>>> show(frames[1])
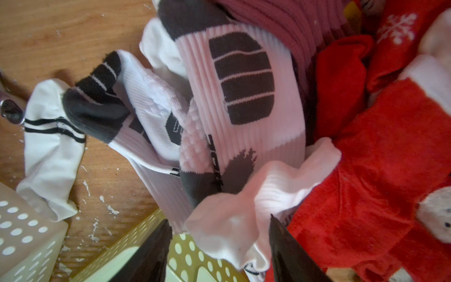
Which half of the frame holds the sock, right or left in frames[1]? left
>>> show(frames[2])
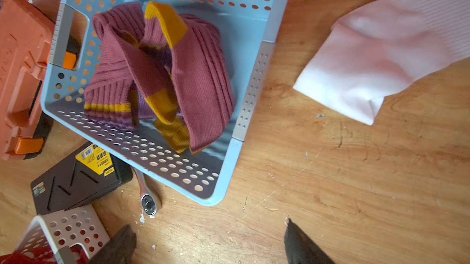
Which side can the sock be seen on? right
